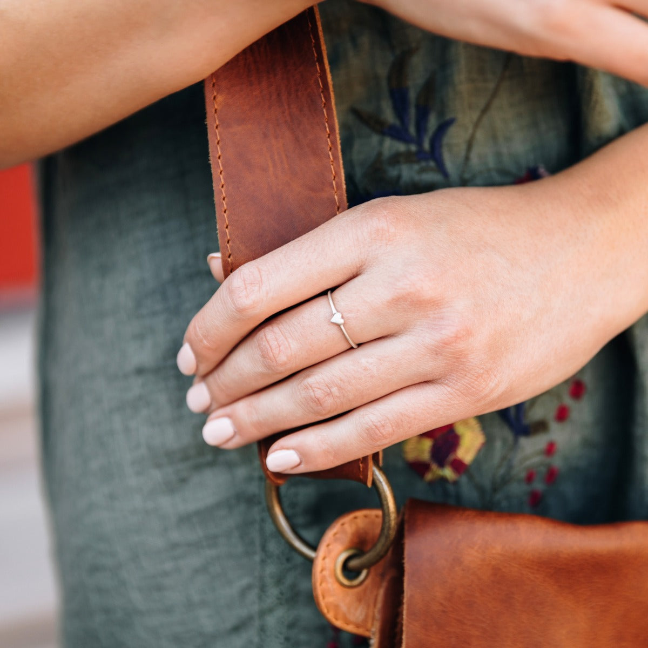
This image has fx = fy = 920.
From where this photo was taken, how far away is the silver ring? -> Approx. 27.6 centimeters
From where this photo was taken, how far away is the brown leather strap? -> Approx. 28.3 centimeters
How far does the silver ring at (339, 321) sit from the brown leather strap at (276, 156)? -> Approx. 5.5 centimeters
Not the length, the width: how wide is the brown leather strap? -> Approx. 3.9 centimeters
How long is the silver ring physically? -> Approx. 1.8 centimeters
